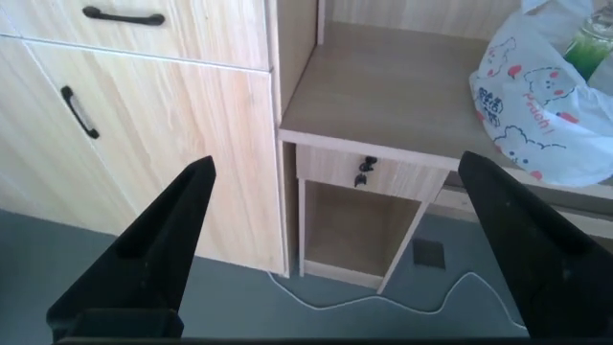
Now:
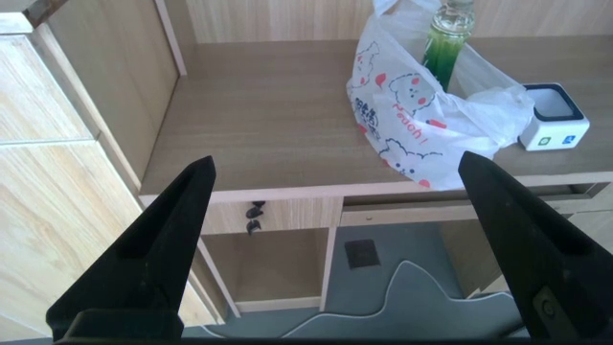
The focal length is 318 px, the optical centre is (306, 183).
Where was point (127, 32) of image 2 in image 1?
out of view
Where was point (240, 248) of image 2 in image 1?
[317, 216]
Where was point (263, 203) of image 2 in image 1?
[375, 161]
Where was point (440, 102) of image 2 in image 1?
[579, 95]
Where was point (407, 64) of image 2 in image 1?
[548, 58]
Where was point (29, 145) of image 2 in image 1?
[222, 67]
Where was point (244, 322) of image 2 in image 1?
[304, 283]
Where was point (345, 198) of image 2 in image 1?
[449, 174]
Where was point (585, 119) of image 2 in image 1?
out of view
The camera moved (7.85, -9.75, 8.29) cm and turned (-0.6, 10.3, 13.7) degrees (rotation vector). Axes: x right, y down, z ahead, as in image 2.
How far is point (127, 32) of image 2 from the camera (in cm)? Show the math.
Match in image 1: out of view, so can't triangulate
Estimated depth ≈ 45.4 cm
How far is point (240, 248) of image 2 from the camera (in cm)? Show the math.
Match in image 1: (317, 216)
Lens distortion: small
Without the rotation = (317, 216) rotated by (0.6, -10.3, -13.7) degrees = (267, 216)
Shift in y = 216 - 248 = -32 px
Pixels from centre = 216 - 183 = 33 px
Depth = (focal length * move down - pixels from centre * move ahead) / shift = (318 * (-9.75) - 33 * 8.29) / (-32) = (-3100.5 - 273.57) / (-32) = -3374.07 / (-32) = 105.4 cm
